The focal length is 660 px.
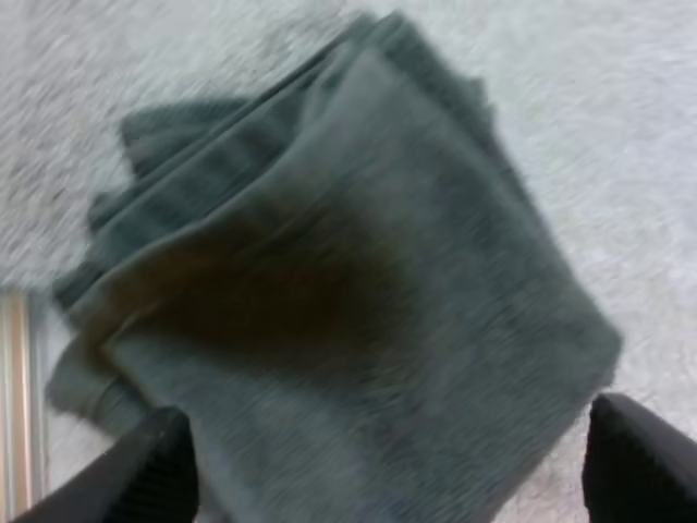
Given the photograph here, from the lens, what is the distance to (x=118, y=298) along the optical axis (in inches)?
8.68

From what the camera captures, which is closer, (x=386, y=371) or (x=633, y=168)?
(x=386, y=371)

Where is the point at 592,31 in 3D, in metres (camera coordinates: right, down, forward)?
(0.096, -0.101, 0.279)

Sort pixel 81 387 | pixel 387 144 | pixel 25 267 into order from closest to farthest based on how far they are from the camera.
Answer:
1. pixel 387 144
2. pixel 81 387
3. pixel 25 267

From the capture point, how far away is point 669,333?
11.57 inches

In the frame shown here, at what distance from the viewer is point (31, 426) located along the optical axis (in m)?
0.273

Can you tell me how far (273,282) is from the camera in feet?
0.714

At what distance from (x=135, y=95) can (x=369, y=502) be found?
0.181 m

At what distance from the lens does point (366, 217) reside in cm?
21.0

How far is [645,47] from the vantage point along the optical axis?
281mm

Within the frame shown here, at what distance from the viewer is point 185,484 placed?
8.8cm

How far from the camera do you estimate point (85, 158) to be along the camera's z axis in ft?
0.881

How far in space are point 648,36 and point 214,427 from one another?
0.769 feet

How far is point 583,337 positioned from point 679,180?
0.109 m

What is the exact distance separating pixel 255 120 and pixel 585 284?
0.159 metres

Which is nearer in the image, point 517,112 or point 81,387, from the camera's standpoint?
point 81,387

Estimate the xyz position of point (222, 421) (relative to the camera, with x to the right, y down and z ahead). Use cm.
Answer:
(-4.7, 5.0, 22.5)
